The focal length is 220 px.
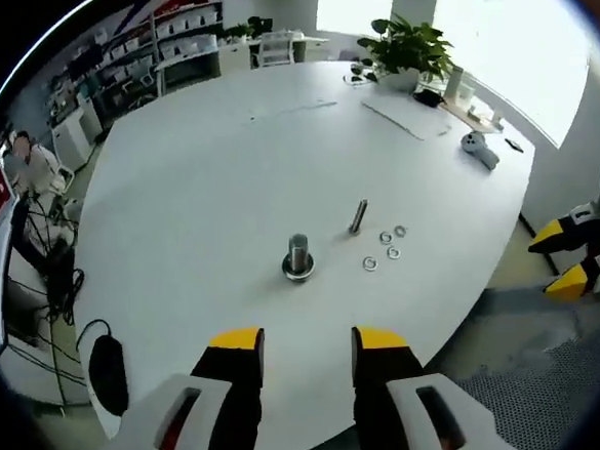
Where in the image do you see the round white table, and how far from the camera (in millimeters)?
[199, 178], 355 millimeters

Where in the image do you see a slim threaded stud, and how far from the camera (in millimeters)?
(358, 216), 266 millimeters

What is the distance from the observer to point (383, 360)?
0.219 feet

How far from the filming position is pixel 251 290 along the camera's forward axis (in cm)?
24.0

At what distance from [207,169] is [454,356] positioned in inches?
19.41

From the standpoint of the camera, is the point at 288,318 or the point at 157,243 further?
the point at 157,243

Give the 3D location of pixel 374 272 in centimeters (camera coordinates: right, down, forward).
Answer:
(9.5, 5.9, 25.7)

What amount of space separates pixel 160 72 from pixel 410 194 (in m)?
3.369

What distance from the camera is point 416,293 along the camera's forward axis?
0.780 feet

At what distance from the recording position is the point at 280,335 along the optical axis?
8.26 inches

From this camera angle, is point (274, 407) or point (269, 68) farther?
point (269, 68)

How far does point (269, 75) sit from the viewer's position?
2.539 feet

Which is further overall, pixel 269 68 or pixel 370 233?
pixel 269 68

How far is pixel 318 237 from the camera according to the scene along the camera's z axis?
0.287 m

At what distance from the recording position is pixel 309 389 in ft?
0.572

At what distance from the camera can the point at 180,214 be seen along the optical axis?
306 mm

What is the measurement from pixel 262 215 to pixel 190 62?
5128 millimetres

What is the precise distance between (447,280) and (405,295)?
0.256 ft

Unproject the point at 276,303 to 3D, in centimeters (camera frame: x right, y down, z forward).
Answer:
(-2.7, 8.9, 23.2)
